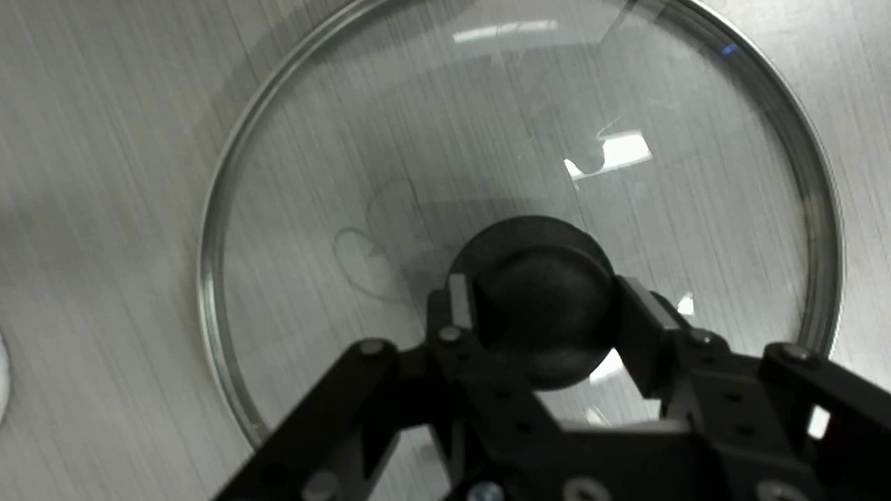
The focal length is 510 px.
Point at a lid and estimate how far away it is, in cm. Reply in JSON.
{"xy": [453, 115], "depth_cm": 20.1}
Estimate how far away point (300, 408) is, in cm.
9.9
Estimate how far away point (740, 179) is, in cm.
20.0
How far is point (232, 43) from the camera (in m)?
0.201
